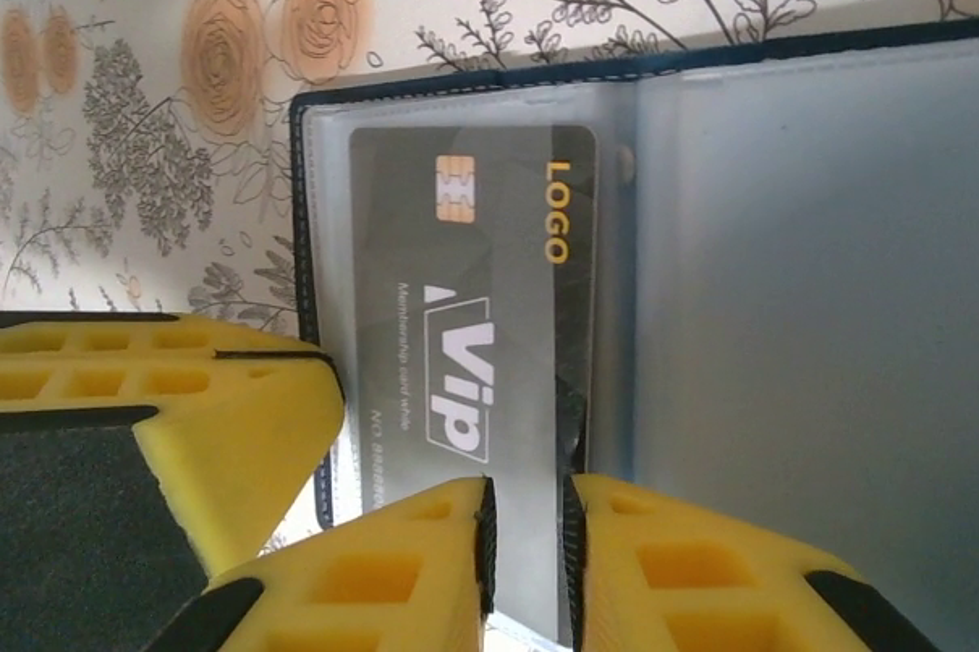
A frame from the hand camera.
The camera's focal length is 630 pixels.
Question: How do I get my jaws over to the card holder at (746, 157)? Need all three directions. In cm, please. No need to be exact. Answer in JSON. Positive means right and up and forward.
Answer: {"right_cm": 3, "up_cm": 5, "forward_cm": 2}

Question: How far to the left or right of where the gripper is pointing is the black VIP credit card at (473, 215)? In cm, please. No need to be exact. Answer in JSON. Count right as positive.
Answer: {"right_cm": -1}

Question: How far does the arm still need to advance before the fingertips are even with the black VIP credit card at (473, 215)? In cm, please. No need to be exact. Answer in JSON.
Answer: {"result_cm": 3}

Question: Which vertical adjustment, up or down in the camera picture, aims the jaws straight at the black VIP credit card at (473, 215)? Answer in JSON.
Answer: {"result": "up"}

